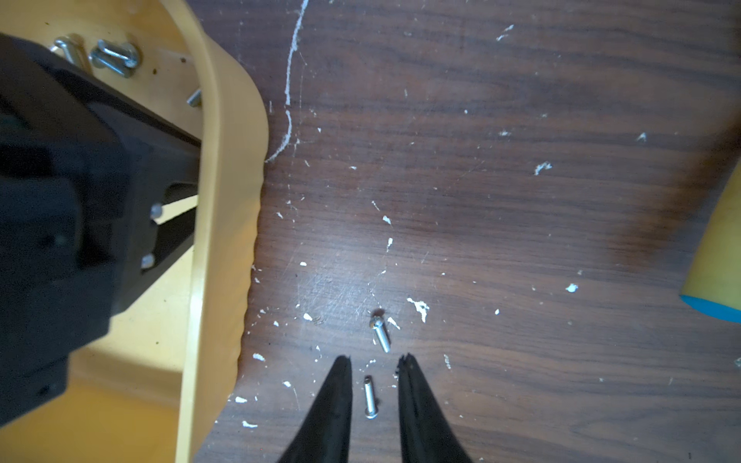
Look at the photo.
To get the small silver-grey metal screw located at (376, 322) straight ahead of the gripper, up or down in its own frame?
down
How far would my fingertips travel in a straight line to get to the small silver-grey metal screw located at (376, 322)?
roughly 2.9 inches
